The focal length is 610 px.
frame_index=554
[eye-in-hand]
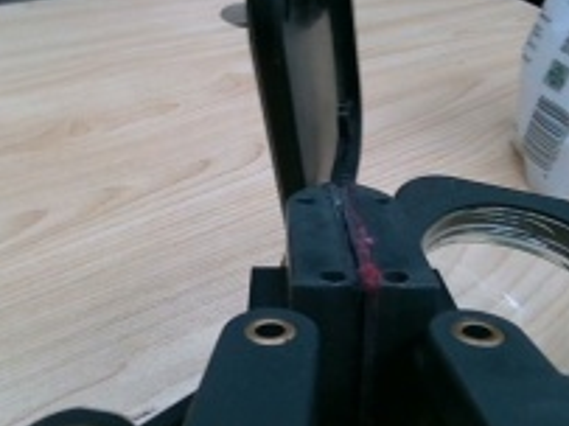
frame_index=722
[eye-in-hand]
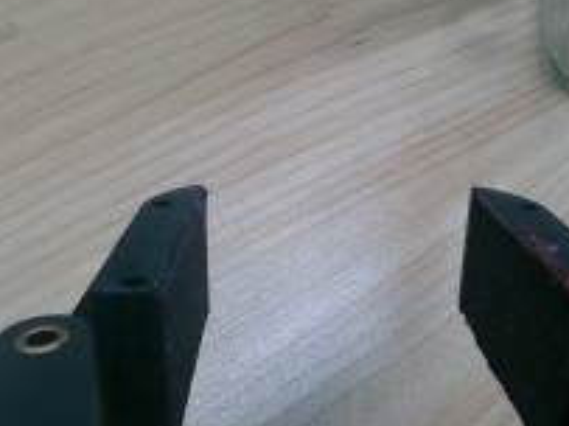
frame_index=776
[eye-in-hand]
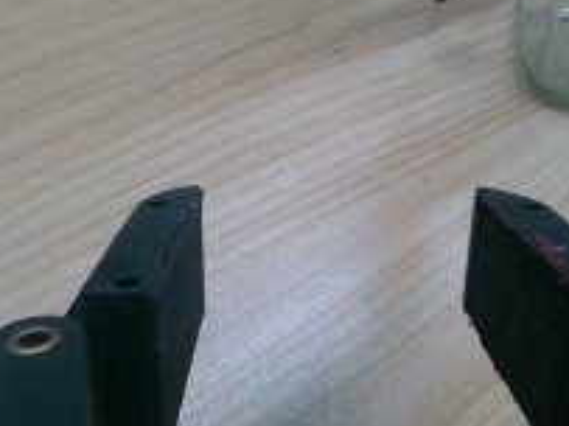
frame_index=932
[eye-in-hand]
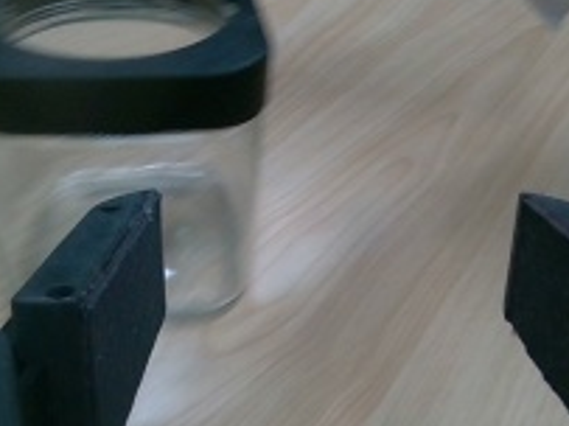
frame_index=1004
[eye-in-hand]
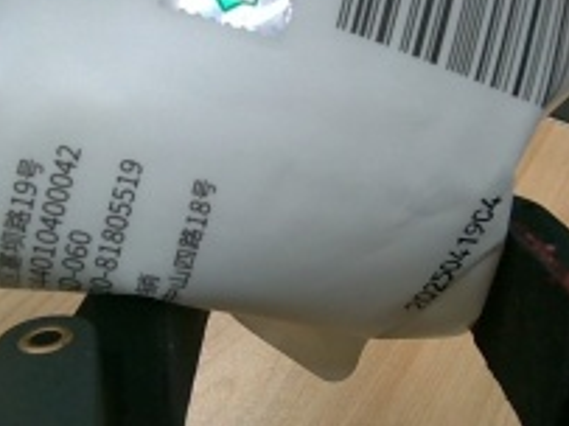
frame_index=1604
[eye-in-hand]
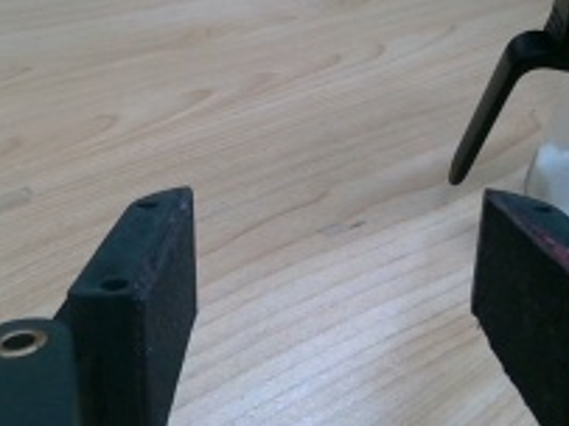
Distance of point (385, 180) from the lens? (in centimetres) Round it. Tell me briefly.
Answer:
About 25 cm.
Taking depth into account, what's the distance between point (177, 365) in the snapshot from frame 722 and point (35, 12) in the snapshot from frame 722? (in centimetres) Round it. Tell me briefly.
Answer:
About 19 cm.
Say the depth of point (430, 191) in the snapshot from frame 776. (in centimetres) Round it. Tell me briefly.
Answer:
Approximately 17 cm.
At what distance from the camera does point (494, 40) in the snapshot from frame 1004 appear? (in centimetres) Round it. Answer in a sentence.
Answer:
It's roughly 6 cm from the lens.
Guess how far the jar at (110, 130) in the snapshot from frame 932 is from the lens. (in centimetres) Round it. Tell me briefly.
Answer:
Roughly 13 cm.
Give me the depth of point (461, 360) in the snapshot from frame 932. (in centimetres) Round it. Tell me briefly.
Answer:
About 18 cm from the camera.
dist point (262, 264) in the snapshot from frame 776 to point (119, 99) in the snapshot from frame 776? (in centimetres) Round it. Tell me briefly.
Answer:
About 8 cm.
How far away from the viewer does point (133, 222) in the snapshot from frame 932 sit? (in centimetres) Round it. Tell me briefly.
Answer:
Roughly 9 cm.
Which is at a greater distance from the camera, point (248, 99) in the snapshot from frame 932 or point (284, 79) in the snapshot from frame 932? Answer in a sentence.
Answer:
Point (284, 79) in the snapshot from frame 932 is the farther one.
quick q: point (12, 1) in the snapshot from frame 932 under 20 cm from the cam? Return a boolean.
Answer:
True
